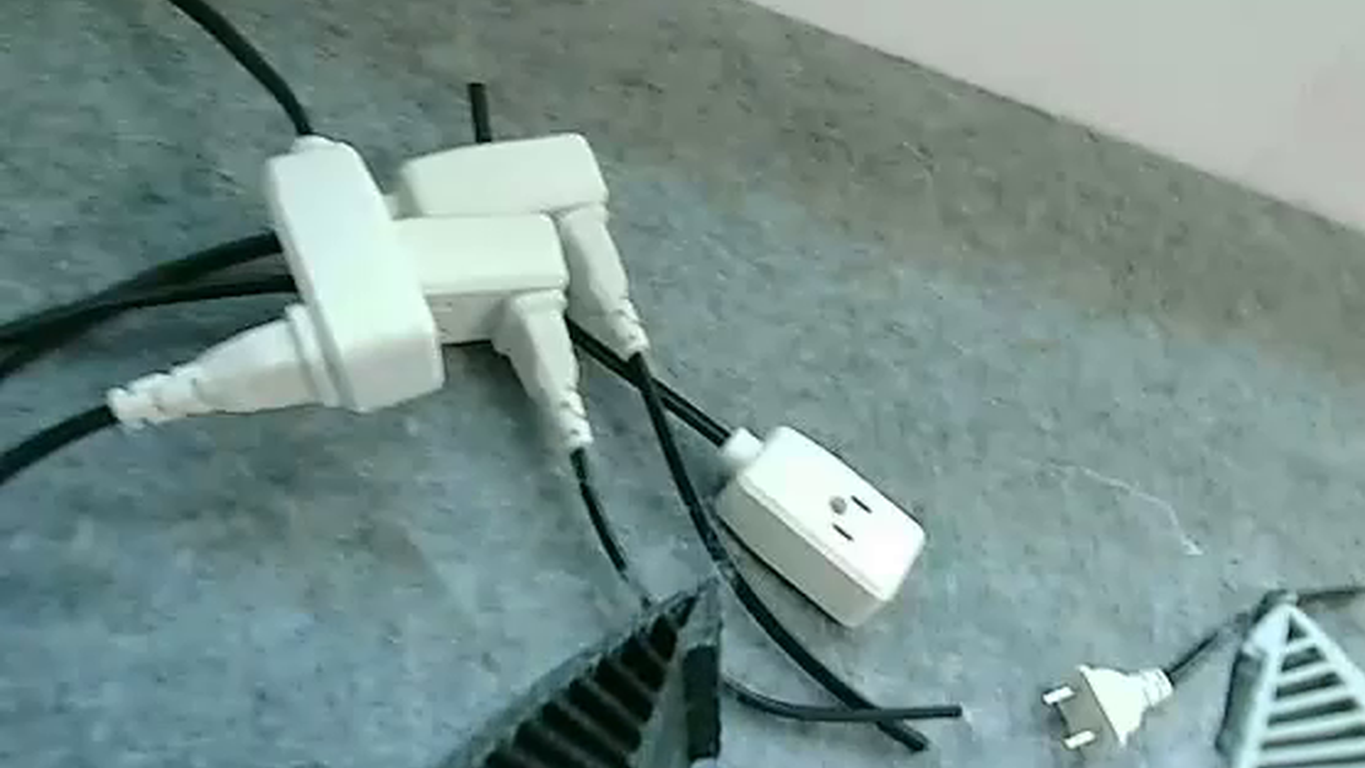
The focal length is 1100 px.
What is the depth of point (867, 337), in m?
0.35
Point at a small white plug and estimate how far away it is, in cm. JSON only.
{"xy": [1105, 702], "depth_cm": 29.2}
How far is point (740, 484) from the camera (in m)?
0.27
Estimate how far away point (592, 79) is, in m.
0.35
